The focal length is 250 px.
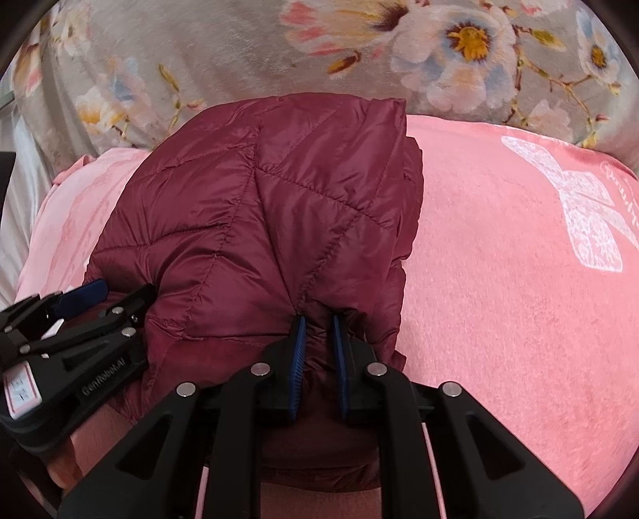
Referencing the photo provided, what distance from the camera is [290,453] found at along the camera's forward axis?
0.221ft

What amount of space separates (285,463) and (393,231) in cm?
11.3

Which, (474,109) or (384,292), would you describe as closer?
(384,292)

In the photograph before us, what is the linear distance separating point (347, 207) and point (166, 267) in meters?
0.107

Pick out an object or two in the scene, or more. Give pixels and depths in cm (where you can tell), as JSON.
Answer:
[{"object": "pink blanket", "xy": [499, 280], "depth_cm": 13.7}, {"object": "grey floral bedcover", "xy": [240, 48]}, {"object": "jacket", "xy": [256, 216], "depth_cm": 11.9}]

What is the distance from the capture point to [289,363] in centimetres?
8.1

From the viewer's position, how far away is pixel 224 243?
0.114m

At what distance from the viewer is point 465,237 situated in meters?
0.166

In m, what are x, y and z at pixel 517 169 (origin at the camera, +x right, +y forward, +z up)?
(0.245, 0.214, 0.111)

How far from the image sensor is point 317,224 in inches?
4.40

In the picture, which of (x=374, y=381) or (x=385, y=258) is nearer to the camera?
(x=374, y=381)

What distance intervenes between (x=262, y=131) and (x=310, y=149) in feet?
0.139

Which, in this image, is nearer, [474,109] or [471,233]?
[471,233]

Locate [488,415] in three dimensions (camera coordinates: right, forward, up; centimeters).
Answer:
(5.0, 4.8, -4.6)

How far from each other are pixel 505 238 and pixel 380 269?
0.432ft

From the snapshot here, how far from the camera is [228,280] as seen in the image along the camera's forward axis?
0.357 ft

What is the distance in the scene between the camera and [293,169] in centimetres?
12.1

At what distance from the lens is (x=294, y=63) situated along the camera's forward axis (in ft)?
0.873
